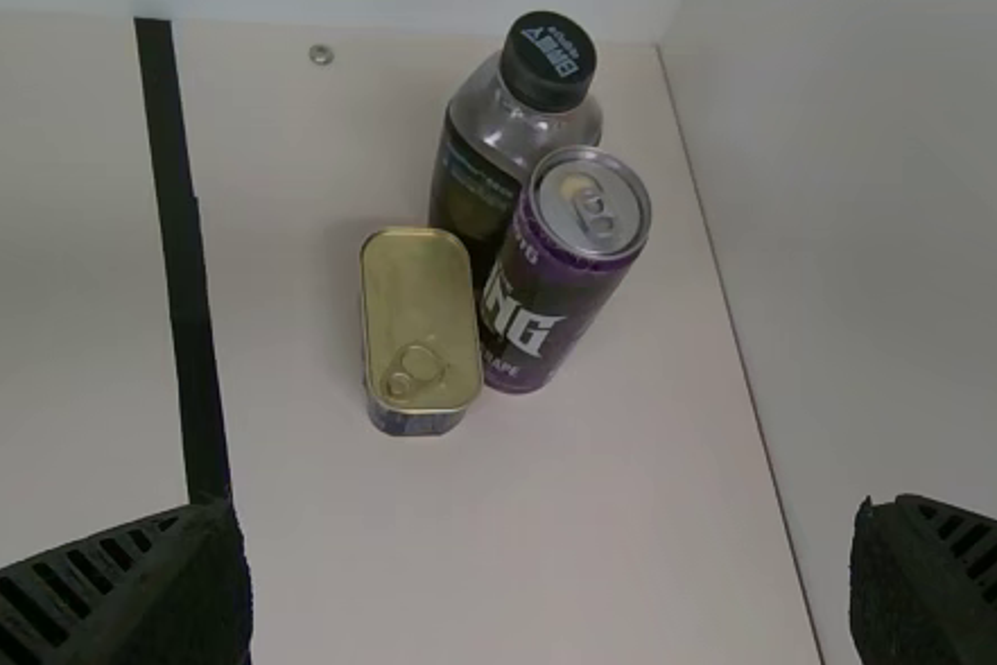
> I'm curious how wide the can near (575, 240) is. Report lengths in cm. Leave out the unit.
5.2
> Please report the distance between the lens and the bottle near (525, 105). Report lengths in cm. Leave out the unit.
38.3
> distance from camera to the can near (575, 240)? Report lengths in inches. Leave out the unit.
14.5
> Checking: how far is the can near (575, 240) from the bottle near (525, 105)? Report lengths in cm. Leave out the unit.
6.9
